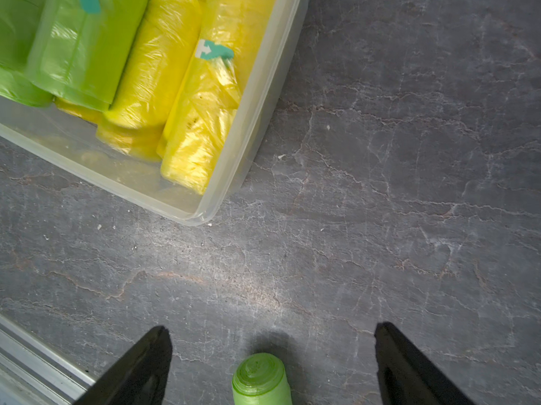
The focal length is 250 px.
The yellow roll near (239, 6) lies ahead of the gripper tips, along the gripper axis, by 109 millimeters.
Lining the jaws up with the yellow roll near (239, 6) requires a translation of 19 millimeters to the left and 117 millimeters up.
The fingertips would come level with the green roll near (261, 389) after a forward move of 60 millimeters.
The sideways correction needed to align the end effector with the green roll near (261, 389) is 8 millimeters to the left.
